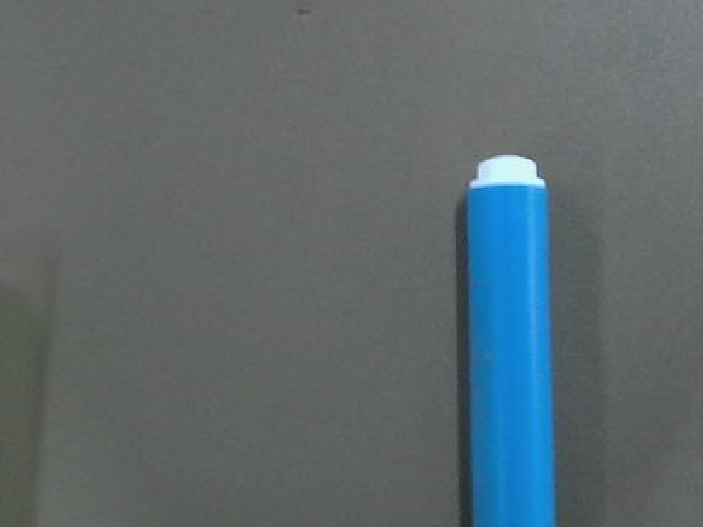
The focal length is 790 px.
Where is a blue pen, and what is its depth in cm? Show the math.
Position in the image: (507, 196)
Edge pixels: (469, 367), (549, 365)
Apparent span = sqrt((549 - 469)^2 + (367 - 365)^2) = 80 px
Physical span: about 1.5 cm
Distance from the camera = focal length * physical span / apparent span = 790 * 1.5 / 80 = 14.8 cm
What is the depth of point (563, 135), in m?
0.17
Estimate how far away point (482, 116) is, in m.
0.17
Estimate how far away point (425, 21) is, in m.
0.17
